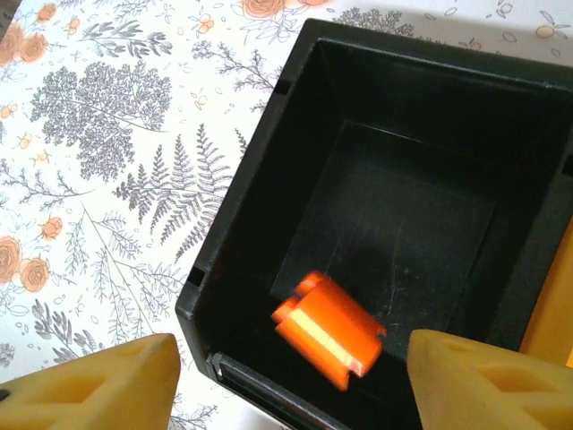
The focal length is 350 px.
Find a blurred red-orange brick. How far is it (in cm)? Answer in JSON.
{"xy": [329, 330], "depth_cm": 15.2}
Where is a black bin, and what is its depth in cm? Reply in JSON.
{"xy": [242, 207], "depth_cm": 14.9}
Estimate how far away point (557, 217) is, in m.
0.112
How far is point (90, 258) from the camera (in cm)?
26.5
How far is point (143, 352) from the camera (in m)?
0.078
